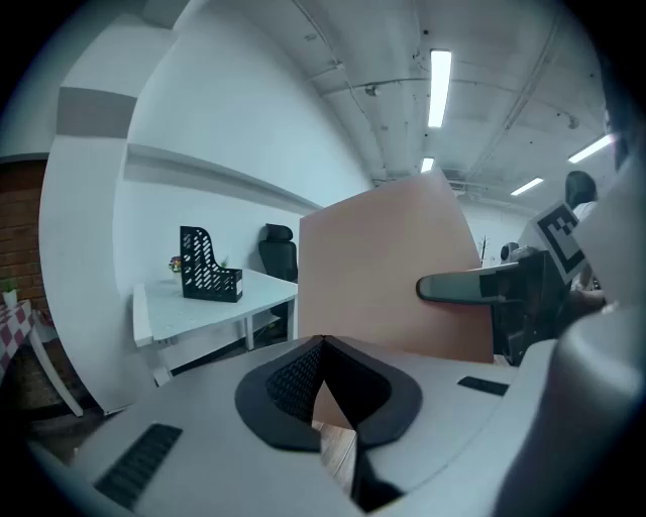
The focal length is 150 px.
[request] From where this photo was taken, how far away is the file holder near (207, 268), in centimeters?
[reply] 55.2 centimeters
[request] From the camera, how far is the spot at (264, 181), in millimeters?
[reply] 1108 millimeters
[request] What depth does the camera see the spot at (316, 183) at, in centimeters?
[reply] 174.0 centimeters
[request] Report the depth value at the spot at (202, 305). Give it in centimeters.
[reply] 50.9 centimeters
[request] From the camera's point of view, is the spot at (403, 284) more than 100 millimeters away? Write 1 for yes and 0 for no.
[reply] 1
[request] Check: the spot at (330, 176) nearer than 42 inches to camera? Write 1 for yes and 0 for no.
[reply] 0
